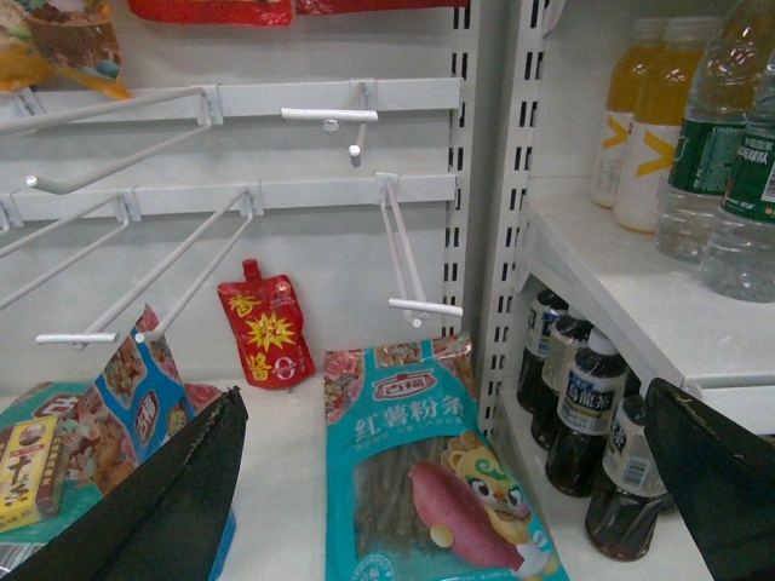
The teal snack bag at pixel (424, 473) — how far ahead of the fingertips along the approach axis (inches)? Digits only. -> 10
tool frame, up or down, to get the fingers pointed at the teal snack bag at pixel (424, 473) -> down
